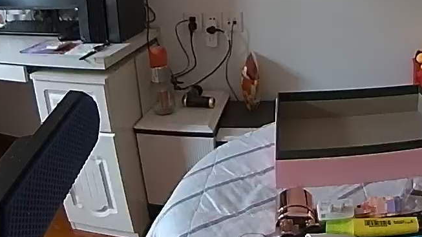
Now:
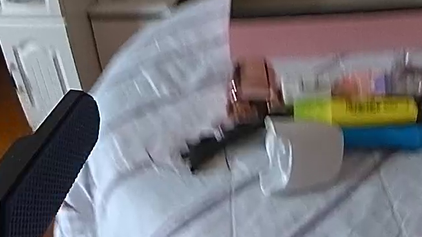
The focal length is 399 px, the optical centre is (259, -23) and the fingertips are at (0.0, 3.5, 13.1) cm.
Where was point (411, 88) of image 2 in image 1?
[417, 208]
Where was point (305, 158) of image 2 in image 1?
out of view
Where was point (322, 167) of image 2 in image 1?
out of view
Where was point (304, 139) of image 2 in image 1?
out of view
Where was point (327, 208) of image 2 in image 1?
out of view
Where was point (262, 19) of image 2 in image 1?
[302, 156]
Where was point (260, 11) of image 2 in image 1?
[301, 151]
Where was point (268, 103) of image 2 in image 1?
[306, 221]
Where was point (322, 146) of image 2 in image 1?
out of view
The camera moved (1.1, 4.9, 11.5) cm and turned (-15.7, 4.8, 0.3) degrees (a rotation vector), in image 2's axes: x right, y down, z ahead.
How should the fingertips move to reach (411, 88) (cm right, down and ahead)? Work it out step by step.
In image 1: (417, 208)
Lens distortion: too large to triangulate
Estimated depth: about 32.5 cm
Right of the camera: about 13.4 cm
Down from the camera: about 9.8 cm
Offset = (right, down, depth) - fingertips = (13.4, 9.8, 32.5) - (0.0, 3.5, 13.1) = (13.4, 6.3, 19.4) cm
Between the fingers? no
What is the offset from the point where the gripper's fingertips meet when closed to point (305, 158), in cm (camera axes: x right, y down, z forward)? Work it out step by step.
In image 1: out of view, so can't triangulate
Estimated depth: about 23.3 cm
Right of the camera: about 2.9 cm
Down from the camera: about 11.4 cm
Offset = (right, down, depth) - fingertips = (2.9, 11.4, 23.3) - (0.0, 3.5, 13.1) = (2.9, 7.9, 10.2) cm
Between the fingers? no
